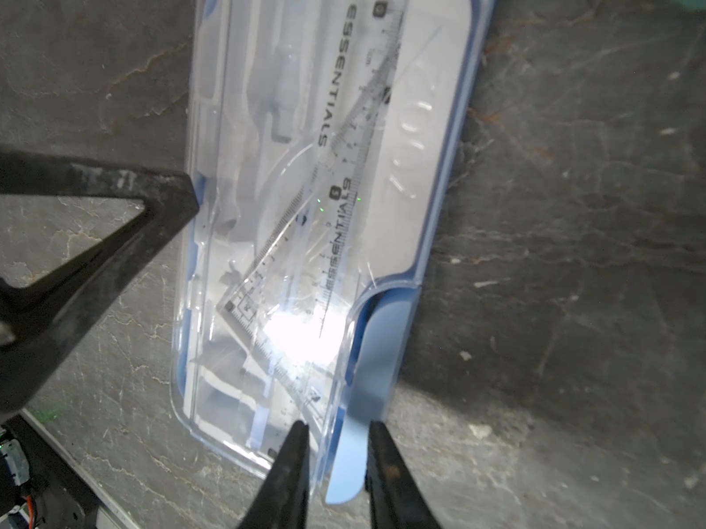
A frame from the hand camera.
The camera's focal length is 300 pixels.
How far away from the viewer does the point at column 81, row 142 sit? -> That's 0.171m.
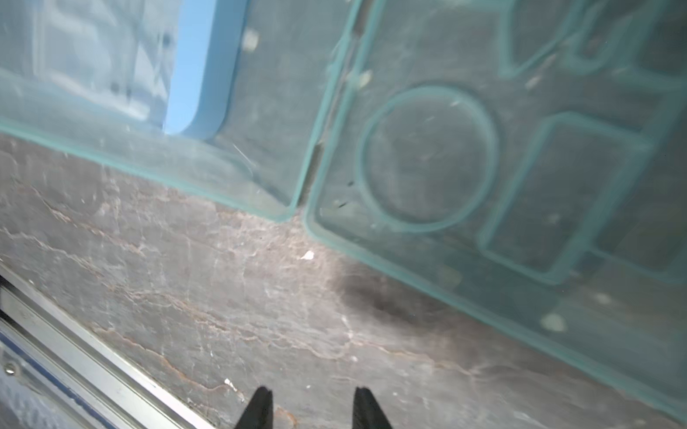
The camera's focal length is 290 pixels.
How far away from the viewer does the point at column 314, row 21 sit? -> That's 0.117m.
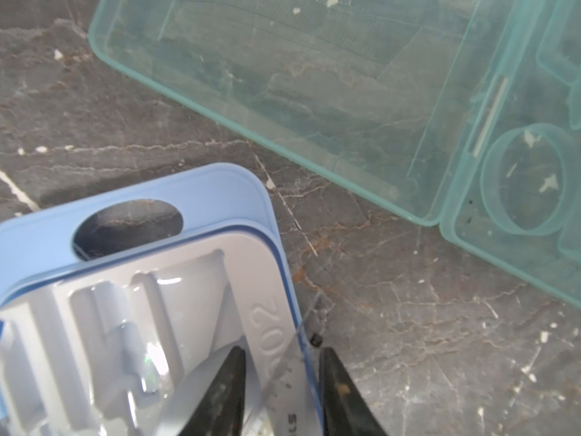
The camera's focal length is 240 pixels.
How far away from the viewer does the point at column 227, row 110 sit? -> That's 0.096m.
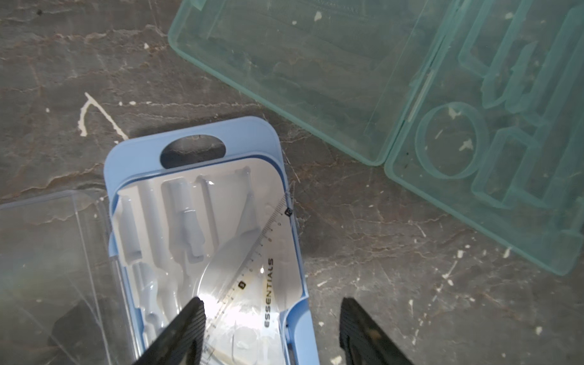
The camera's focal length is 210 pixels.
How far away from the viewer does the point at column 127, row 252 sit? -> That's 0.110m.
